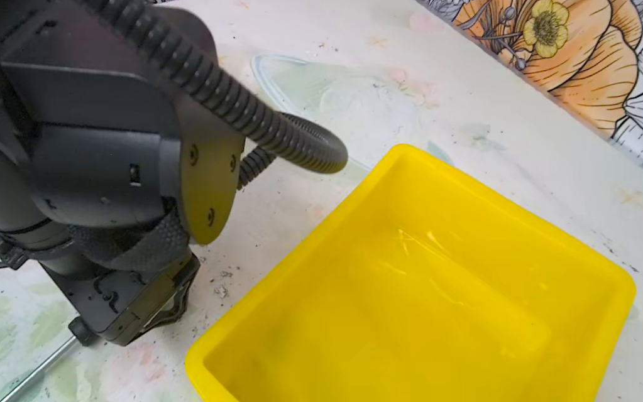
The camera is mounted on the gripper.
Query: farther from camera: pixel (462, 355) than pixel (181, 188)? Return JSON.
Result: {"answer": true}
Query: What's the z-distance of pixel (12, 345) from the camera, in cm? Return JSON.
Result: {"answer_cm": 26.6}
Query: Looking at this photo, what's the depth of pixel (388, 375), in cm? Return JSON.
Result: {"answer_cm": 30.6}
